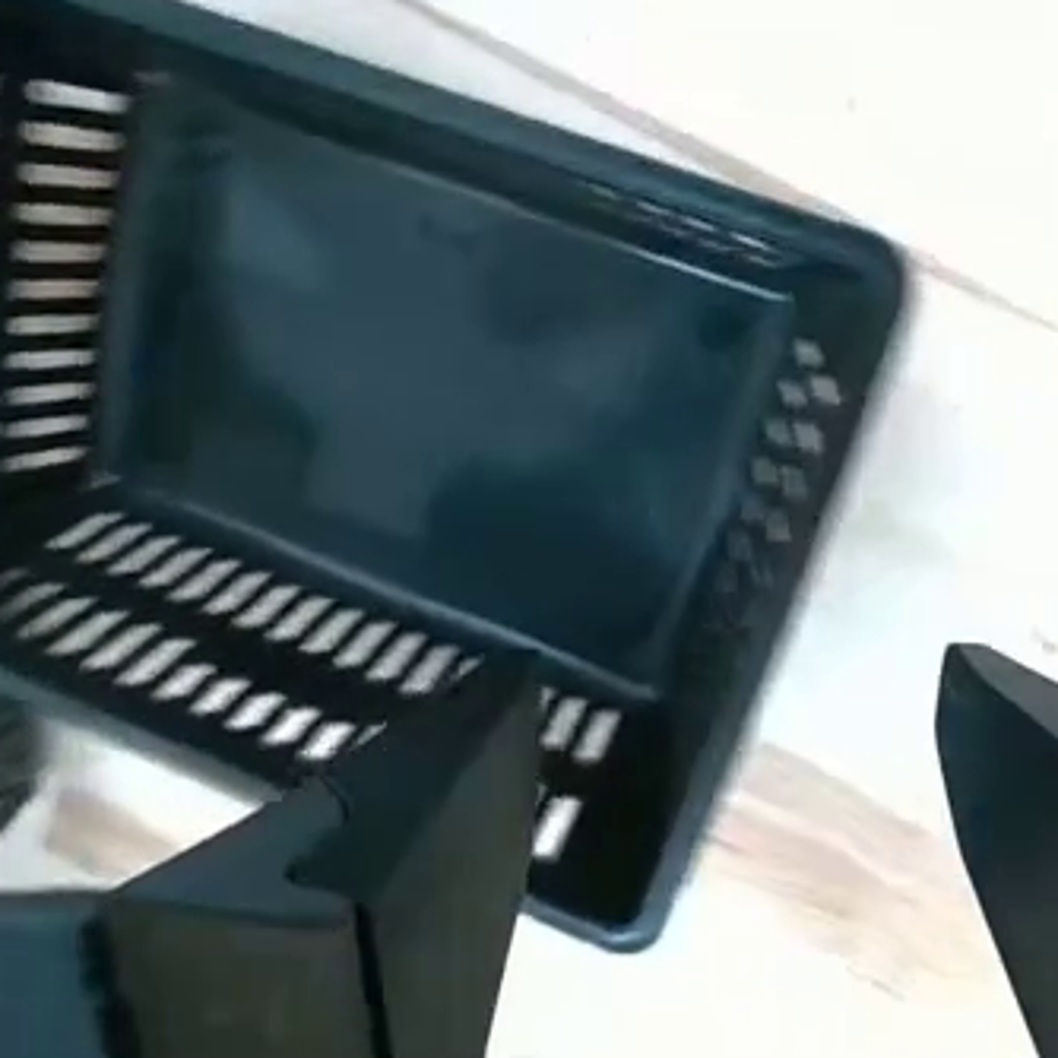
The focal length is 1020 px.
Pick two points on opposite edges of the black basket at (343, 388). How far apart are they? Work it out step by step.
Real span ≈ 11.6 cm
Edges: (161, 747), (387, 74)
Span in pixels = √((387 − 161)² + (747 − 74)²) = 710 px
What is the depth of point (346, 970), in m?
0.054
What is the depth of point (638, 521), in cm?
20.6
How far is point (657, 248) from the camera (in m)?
0.187
